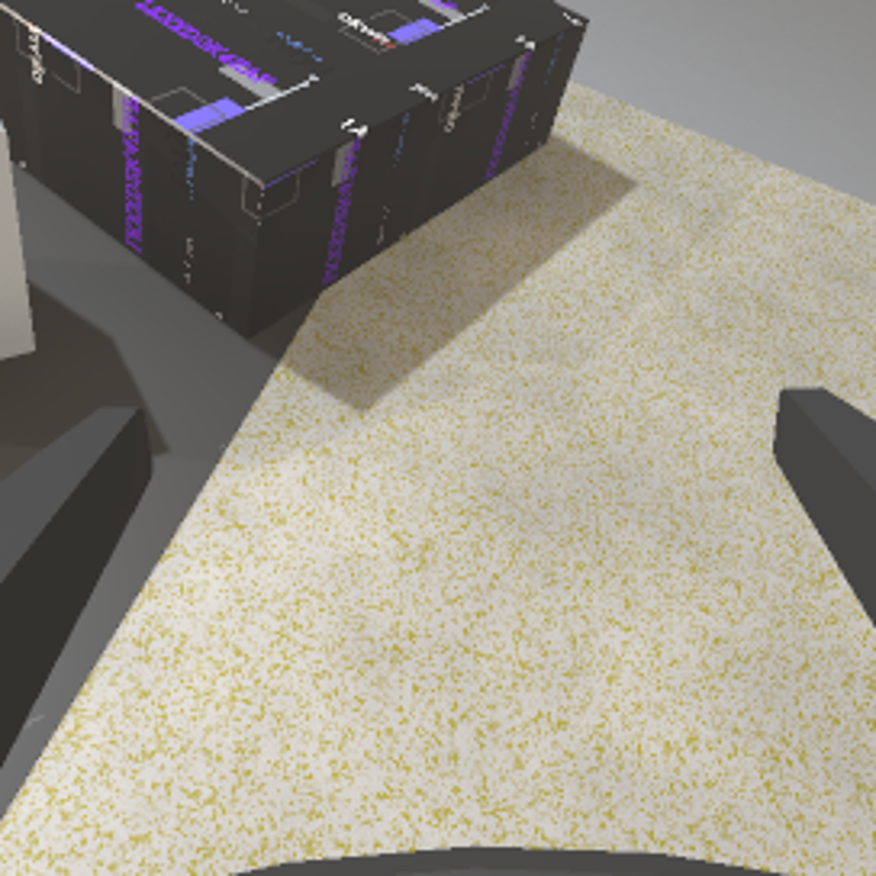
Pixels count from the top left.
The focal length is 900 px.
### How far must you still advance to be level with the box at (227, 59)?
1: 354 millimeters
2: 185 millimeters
2

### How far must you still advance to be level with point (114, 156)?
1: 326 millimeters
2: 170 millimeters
2

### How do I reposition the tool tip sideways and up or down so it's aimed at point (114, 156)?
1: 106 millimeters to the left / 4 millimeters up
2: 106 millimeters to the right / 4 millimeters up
1

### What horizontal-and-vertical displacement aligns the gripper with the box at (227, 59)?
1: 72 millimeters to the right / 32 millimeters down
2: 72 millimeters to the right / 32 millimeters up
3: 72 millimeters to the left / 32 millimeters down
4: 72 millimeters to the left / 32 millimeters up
4

